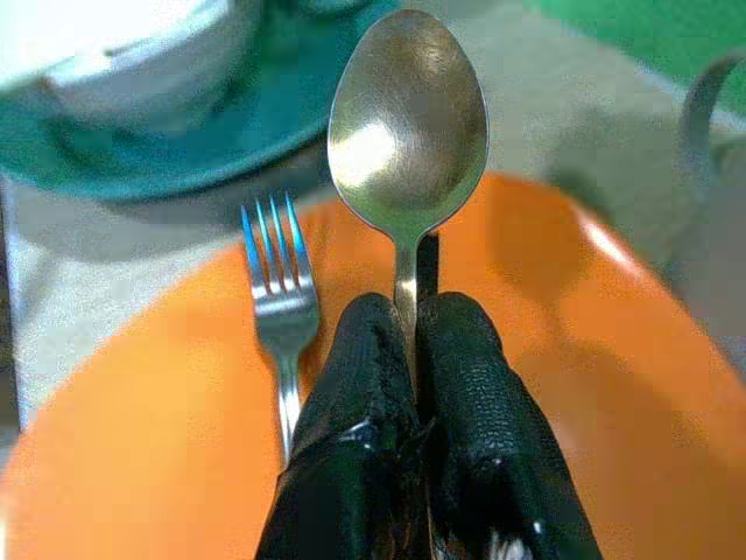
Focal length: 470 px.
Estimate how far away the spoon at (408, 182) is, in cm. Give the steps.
True size ~ 3.9 cm
Edges: (327, 152), (464, 203)
Apparent size = sqrt((464 - 327)**2 + (203 - 152)**2) = 146 px
Depth = focal length * true size / apparent size = 470 * 3.9 / 146 = 12.6 cm
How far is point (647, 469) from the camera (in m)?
0.137
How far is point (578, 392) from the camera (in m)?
0.151
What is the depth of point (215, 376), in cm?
16.9
